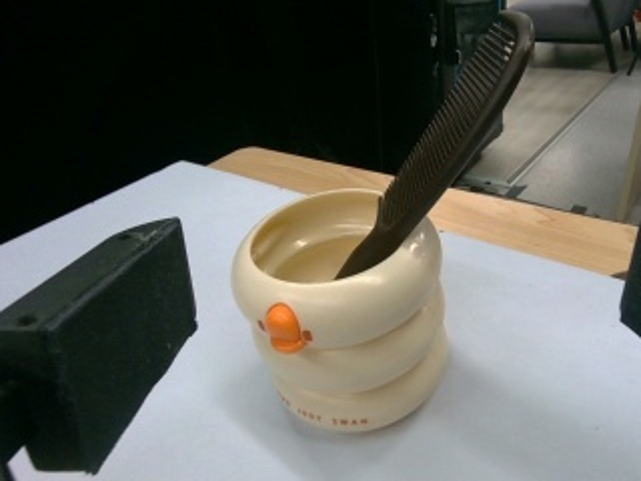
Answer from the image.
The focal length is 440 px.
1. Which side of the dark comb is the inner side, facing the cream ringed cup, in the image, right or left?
Left.
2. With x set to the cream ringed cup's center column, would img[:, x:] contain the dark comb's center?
Yes.
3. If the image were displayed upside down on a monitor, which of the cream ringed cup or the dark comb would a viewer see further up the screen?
The cream ringed cup.
